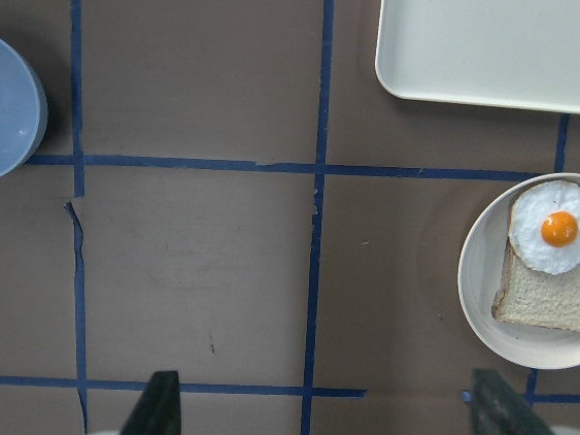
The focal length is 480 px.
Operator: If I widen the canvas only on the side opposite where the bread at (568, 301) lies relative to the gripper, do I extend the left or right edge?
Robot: left
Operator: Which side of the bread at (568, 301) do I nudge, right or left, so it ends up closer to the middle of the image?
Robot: right
